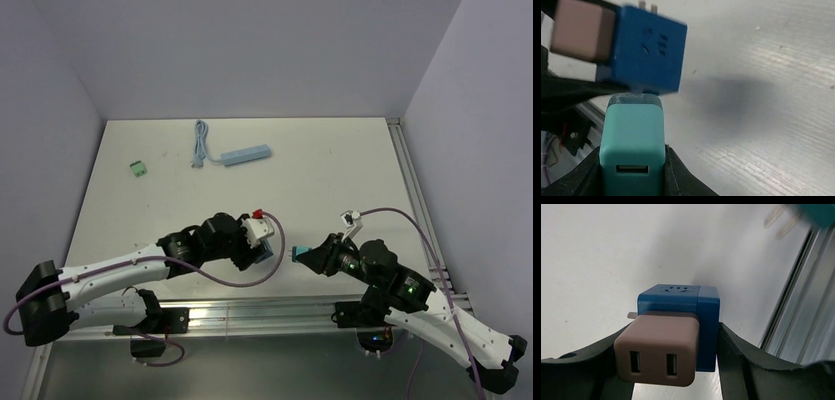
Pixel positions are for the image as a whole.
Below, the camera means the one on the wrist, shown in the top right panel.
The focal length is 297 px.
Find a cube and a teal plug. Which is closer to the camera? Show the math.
Cube: at (646, 50), depth ≈ 22.9 cm
Teal plug: at (632, 159), depth ≈ 11.3 cm
Depths: 11.3 < 22.9
Closer to the camera: teal plug
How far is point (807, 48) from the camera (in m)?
0.254
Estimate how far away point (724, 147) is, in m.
0.299
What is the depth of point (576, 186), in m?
0.088
